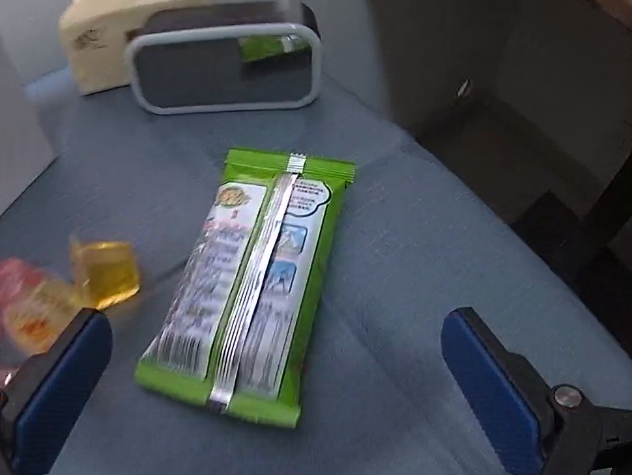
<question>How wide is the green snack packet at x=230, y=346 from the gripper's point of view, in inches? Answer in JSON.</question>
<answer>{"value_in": 2.6}</answer>
